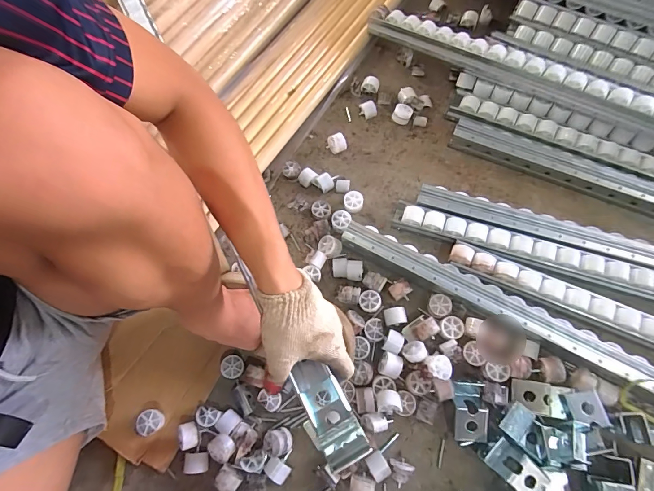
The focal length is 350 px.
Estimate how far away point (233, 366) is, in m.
0.543
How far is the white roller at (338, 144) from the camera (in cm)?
68.5
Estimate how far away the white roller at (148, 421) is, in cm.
52.1
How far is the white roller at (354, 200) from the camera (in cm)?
64.3
